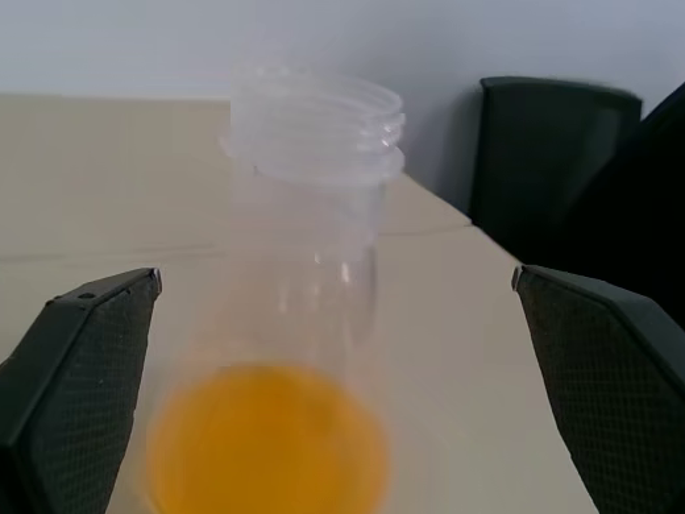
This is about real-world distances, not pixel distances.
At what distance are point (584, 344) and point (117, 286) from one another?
7.3 centimetres

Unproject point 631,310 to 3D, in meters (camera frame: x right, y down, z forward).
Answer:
(0.040, 0.007, 0.074)

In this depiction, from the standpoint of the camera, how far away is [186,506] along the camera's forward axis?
0.199 metres

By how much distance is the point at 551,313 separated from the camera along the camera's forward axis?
8.9 cm

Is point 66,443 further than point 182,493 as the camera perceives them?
No

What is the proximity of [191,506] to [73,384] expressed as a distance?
163 mm

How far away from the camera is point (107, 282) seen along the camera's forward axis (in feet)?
0.282

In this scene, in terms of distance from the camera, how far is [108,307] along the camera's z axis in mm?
74

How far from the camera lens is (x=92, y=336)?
0.224 ft

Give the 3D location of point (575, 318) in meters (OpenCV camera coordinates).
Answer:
(0.035, 0.009, 0.081)

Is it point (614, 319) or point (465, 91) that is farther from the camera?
point (465, 91)

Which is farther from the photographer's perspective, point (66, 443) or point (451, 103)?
point (451, 103)

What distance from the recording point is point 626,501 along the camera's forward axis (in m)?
0.069

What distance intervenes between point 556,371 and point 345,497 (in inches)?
6.23

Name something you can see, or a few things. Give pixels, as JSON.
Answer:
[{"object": "dark chair", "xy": [552, 154]}, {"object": "clear flask", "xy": [311, 181]}]

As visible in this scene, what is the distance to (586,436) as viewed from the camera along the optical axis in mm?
78

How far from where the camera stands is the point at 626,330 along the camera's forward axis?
0.070 meters
